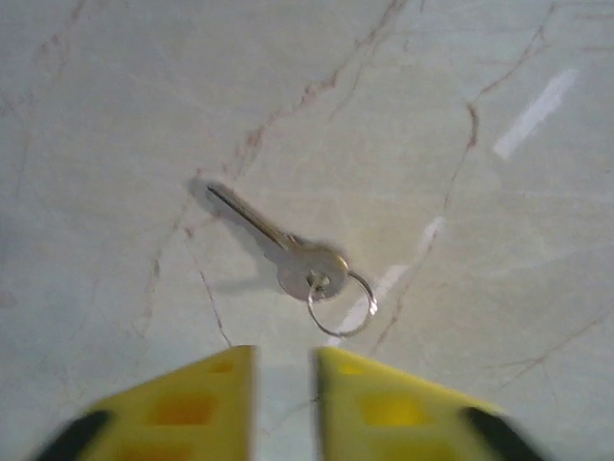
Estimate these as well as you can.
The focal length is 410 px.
<question>Report the depth value at the loose key at (299, 259). Answer in inches. Spell it out.</question>
<answer>four inches</answer>
